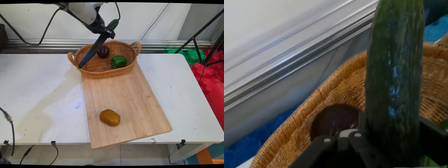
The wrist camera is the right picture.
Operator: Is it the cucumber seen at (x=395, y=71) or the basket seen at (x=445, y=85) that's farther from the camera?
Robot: the basket
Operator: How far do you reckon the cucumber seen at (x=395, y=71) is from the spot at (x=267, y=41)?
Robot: about 41 cm
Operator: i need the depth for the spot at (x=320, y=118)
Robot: about 32 cm
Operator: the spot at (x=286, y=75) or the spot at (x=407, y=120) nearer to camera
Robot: the spot at (x=407, y=120)
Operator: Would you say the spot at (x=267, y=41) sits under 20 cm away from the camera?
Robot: no
